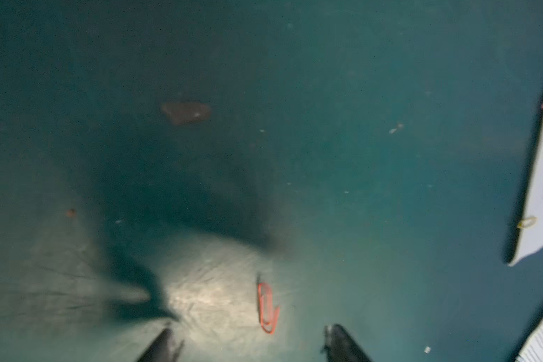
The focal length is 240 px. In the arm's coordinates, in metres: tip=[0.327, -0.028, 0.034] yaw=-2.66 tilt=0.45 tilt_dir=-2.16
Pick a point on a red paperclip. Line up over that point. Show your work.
Red paperclip: at (269, 315)
Spot straight below the gripper: (234, 296)
Error right in the picture ≈ 0.019 m
Error up in the picture ≈ -0.017 m
Picture right, in the arm's axes = (cos(yaw), sin(yaw)) = (cos(-2.66), sin(-2.66)) = (-0.886, -0.463)
Picture up, in the arm's axes = (-sin(yaw), cos(yaw)) = (0.463, -0.886)
Move = error right × picture right + error up × picture up = 0.019 × (-0.886, -0.463) + (-0.017) × (0.463, -0.886) = (-0.025, 0.006) m
Goal = tip + move = (0.327, -0.028) + (-0.025, 0.006) = (0.302, -0.022) m
Length of the move = √((-0.025)² + 0.006²) = 0.026 m
Already lined up (within 0.02 m)? 0.026 ≥ 0.02, so no
